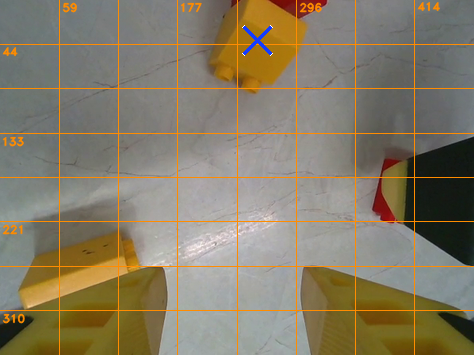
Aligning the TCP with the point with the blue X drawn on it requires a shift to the right.
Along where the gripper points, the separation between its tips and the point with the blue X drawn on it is 3 inches.
